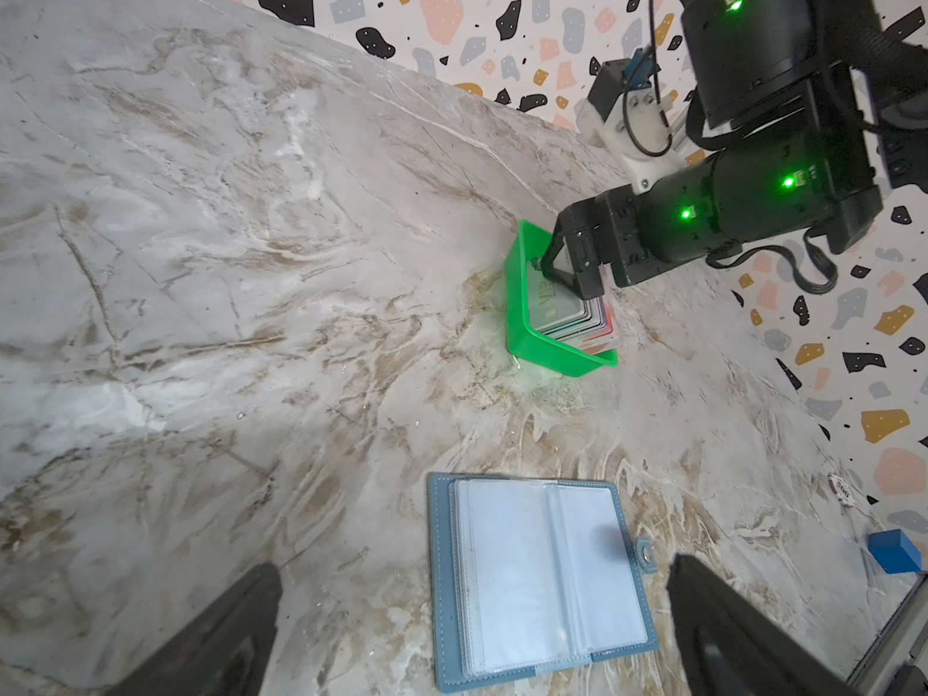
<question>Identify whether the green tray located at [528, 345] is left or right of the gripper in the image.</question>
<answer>right</answer>
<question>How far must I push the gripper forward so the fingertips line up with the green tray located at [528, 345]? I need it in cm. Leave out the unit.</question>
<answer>22.9</answer>
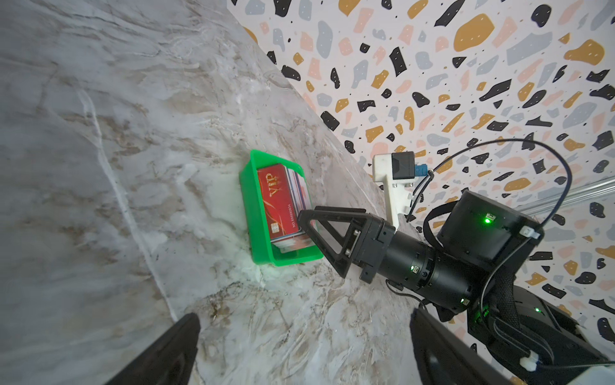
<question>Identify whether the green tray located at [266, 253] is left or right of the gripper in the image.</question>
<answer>left</answer>
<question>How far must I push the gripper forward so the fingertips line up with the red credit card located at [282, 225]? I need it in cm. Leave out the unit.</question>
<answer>15.1</answer>
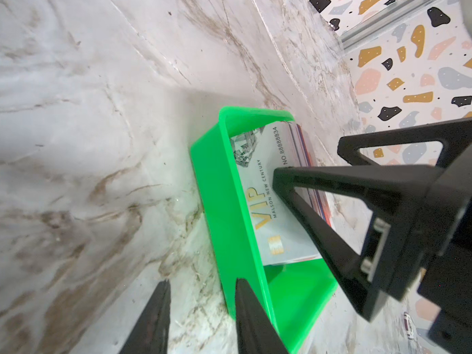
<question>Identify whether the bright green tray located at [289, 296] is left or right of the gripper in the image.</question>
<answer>right</answer>
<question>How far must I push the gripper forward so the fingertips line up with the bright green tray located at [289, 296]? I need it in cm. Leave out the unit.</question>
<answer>4.2</answer>
